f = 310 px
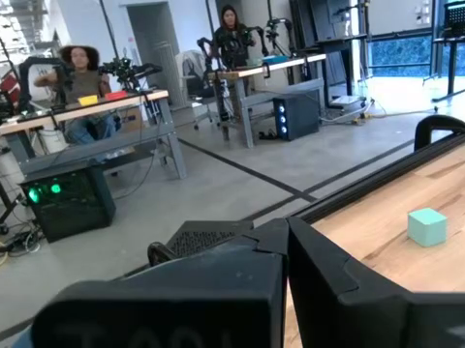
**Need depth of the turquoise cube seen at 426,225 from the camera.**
0.33 m

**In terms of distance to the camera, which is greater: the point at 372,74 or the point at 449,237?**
the point at 372,74

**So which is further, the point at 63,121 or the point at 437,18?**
the point at 437,18

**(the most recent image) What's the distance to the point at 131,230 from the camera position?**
2.30 m

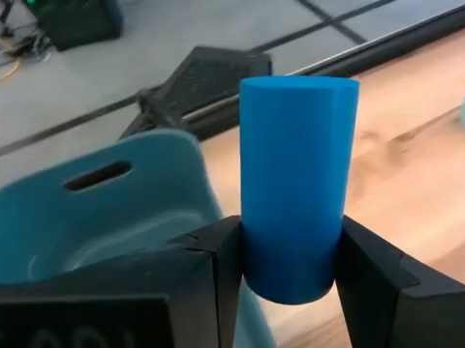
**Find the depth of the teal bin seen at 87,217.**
0.24 m

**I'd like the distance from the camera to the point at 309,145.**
0.08 m

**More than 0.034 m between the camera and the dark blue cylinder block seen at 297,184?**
yes

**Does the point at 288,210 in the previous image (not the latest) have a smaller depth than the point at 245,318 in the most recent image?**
no

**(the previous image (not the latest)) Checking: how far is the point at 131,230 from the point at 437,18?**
4.22 m

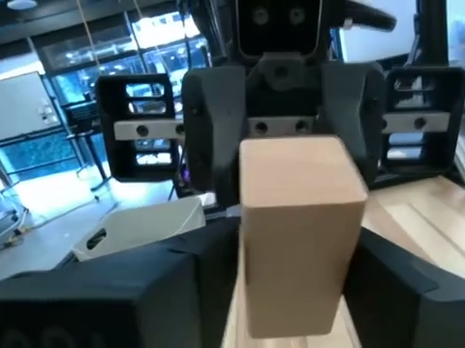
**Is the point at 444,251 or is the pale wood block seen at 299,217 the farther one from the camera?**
the point at 444,251

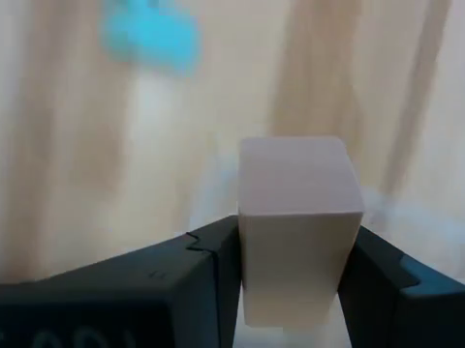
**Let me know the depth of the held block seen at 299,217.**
0.07 m

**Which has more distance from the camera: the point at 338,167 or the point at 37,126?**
the point at 37,126

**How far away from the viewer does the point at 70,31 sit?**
0.21 m

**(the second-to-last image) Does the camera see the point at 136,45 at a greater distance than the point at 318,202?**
yes

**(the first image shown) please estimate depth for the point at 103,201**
2.46 m

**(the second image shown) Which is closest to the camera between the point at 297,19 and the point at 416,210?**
the point at 416,210

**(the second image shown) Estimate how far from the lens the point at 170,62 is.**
1.97 m

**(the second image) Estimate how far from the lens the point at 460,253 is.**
0.21 m

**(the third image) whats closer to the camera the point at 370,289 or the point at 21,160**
the point at 370,289

